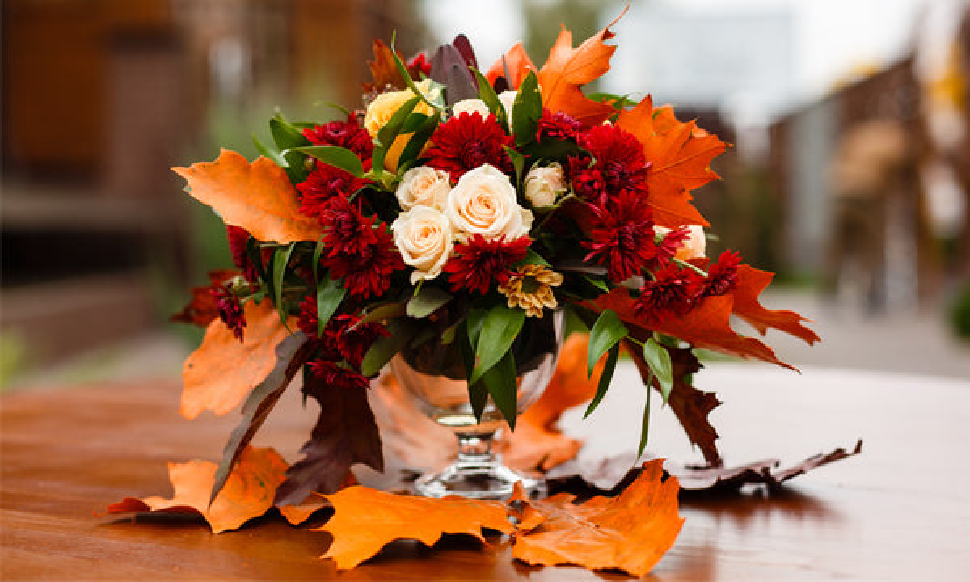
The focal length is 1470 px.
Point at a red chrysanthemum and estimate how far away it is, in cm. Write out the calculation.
Location: (621, 236)
Endpoints: (619, 282), (624, 191)
Apparent size = sqrt((624 - 619)^2 + (282 - 191)^2) = 91 px
Actual size ≈ 5.3 cm
Distance from the camera = focal length * actual size / apparent size = 1470 * 5.3 / 91 = 85.6 cm
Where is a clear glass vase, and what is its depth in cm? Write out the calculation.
Location: (458, 414)
Endpoints: (443, 495), (531, 317)
Apparent size = sqrt((531 - 443)^2 + (495 - 317)^2) = 199 px
Actual size ≈ 12.8 cm
Distance from the camera = focal length * actual size / apparent size = 1470 * 12.8 / 199 = 94.6 cm
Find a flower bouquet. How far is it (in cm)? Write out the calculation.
Location: (466, 251)
Endpoints: (185, 314), (694, 212)
Apparent size = sqrt((694 - 185)^2 + (314 - 212)^2) = 519 px
Actual size ≈ 31.4 cm
Distance from the camera = focal length * actual size / apparent size = 1470 * 31.4 / 519 = 88.9 cm
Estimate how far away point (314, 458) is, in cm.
93.5
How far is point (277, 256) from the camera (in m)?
0.90
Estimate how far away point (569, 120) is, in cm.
88.0
